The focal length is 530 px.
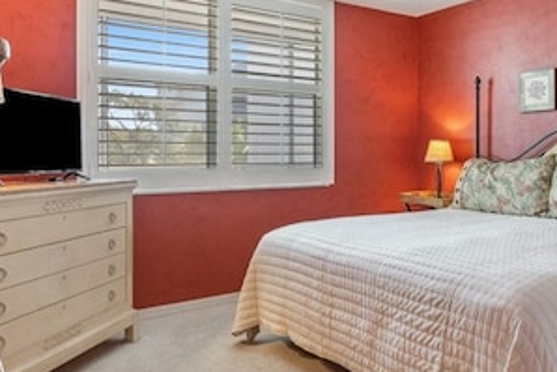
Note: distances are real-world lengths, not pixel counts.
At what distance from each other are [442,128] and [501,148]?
0.74 m

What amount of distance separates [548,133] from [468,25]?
4.29ft

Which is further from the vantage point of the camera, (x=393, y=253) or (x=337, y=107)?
(x=337, y=107)

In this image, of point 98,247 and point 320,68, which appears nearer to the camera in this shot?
point 98,247

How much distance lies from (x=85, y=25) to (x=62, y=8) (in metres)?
0.16

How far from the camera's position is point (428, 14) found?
4.93m

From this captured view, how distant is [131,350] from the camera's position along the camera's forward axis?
3.33m

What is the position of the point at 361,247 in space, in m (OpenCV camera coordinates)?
(0.42, 0.29, 2.58)

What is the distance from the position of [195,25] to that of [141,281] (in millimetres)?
1894

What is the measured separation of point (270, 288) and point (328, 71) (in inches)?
89.6

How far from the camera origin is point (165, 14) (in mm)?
3970

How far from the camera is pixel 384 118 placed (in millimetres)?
4965

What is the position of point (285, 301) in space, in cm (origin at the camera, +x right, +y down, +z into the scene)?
(6, 61, 293)

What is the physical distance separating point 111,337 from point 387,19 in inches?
139

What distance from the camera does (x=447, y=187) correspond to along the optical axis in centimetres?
491

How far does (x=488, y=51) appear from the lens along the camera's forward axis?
170 inches

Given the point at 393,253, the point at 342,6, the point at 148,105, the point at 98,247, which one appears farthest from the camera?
the point at 342,6

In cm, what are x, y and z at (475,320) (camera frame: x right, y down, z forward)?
(70, 47, 182)

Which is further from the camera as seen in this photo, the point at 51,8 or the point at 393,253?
the point at 51,8

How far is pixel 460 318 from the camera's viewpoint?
1884 mm

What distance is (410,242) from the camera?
8.54ft

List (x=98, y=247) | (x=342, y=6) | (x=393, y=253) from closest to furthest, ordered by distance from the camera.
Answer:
(x=393, y=253)
(x=98, y=247)
(x=342, y=6)

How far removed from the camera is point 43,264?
280cm
